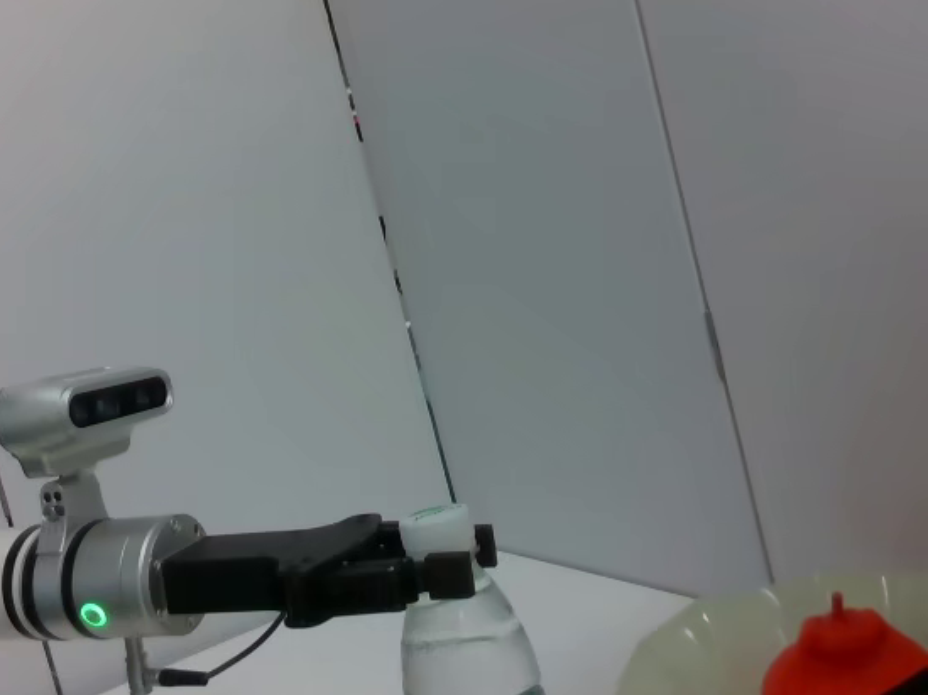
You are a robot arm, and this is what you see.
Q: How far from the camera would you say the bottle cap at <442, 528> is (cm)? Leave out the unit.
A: 43.8
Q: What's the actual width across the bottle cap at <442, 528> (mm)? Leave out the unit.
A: 19
